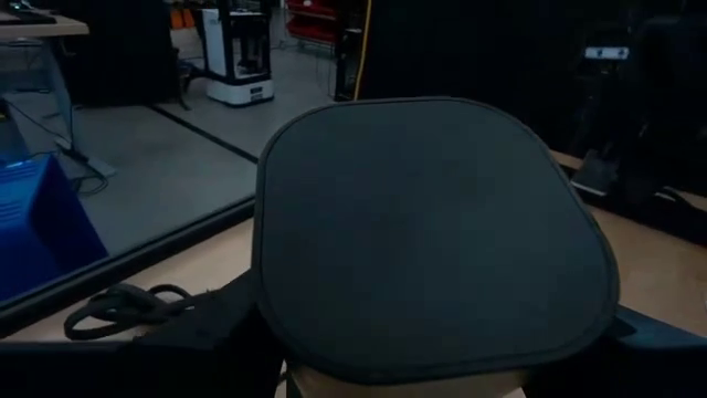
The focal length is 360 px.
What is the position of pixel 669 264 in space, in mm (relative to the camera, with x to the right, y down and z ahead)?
(402, 80, 453)

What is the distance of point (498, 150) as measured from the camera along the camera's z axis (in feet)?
0.245

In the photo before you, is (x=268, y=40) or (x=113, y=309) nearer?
(x=113, y=309)

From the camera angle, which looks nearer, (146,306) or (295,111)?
(146,306)

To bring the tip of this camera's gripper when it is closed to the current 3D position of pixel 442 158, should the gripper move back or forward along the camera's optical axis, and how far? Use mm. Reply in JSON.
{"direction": "back", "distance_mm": 36}

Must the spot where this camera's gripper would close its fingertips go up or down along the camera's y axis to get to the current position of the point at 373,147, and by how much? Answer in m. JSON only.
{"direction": "up", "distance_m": 0.030}

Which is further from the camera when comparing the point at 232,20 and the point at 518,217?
the point at 232,20

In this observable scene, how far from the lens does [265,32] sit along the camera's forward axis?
124.65 inches

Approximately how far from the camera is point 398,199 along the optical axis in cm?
6.7

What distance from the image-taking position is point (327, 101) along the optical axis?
354.6 cm

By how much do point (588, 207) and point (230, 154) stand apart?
2.293 m

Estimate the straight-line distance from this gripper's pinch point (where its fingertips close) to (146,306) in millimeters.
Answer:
253

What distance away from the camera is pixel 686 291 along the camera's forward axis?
1.351 feet

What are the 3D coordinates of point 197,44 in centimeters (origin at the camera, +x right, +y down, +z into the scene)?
(-154.8, -153.4, 345.7)

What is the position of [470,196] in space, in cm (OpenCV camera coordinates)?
(2.2, -0.1, 6.9)

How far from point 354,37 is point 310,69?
197.2 cm

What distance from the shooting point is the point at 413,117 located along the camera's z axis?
3.10 inches

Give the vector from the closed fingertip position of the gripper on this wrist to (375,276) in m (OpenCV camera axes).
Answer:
(-0.007, -0.007, -0.051)

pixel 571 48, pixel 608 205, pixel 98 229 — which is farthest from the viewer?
pixel 98 229

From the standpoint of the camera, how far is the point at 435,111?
0.263 feet

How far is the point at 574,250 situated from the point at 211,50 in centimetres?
358.3

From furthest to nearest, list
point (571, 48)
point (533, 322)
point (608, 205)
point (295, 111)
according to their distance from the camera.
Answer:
point (295, 111) → point (571, 48) → point (608, 205) → point (533, 322)

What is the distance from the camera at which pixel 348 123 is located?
3.06 inches

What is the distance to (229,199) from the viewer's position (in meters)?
2.008

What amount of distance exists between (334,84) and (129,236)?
256.4 cm

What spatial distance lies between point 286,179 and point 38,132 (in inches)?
113.85
